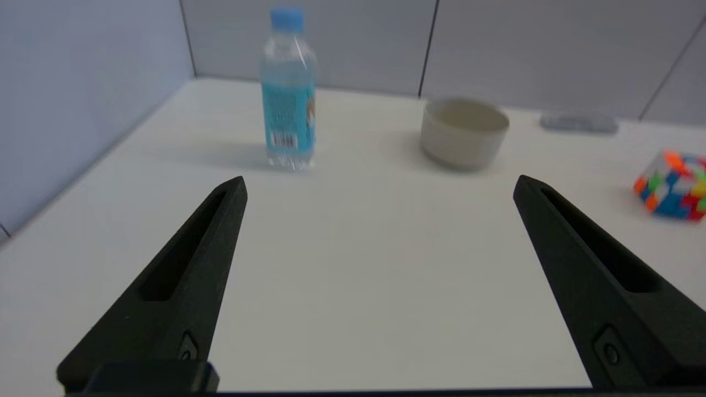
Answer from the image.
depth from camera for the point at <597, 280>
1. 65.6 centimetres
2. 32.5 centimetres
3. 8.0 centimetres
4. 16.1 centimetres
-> 3. 8.0 centimetres
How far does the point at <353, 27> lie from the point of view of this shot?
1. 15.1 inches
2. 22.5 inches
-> 2. 22.5 inches
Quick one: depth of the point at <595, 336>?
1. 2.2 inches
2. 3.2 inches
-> 2. 3.2 inches
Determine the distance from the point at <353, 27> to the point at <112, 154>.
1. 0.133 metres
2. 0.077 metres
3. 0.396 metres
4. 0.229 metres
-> 3. 0.396 metres
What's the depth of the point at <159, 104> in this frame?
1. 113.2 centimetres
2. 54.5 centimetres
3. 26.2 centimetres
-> 2. 54.5 centimetres
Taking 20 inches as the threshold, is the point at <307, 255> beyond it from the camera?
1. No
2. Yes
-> 1. No
